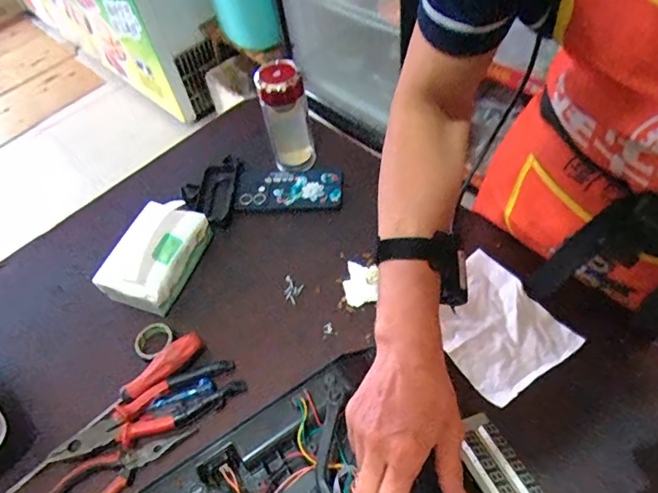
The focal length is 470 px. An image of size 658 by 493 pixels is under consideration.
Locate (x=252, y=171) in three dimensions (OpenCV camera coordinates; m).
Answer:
(-0.121, -0.119, 0.755)

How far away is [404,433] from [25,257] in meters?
0.637

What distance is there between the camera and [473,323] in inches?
22.83

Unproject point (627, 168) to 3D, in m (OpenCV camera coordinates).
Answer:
(0.262, -0.068, 0.414)

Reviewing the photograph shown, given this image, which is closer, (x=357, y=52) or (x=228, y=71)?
(x=357, y=52)

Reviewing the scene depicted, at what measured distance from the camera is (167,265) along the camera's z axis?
24.30 inches

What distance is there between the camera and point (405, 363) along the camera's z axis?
39.7 cm

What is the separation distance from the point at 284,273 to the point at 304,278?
0.030 meters

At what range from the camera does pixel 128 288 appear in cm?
59.6

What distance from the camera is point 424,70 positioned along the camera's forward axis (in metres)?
0.418

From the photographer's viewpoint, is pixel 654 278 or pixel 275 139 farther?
pixel 275 139

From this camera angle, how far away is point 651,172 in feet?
1.308

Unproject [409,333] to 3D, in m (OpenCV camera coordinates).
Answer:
(0.069, 0.074, 0.404)

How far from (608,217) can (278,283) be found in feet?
1.283

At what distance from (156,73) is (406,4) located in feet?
4.569

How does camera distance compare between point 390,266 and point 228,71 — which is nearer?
point 390,266

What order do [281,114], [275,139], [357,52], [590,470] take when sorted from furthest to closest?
[357,52]
[275,139]
[281,114]
[590,470]

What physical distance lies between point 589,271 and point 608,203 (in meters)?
0.110

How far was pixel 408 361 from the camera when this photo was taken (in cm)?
39.7

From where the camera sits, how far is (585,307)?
0.576 m

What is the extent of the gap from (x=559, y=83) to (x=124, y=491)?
606 mm

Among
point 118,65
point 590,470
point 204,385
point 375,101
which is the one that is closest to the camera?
point 590,470

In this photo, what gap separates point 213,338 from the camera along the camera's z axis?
23.04 inches
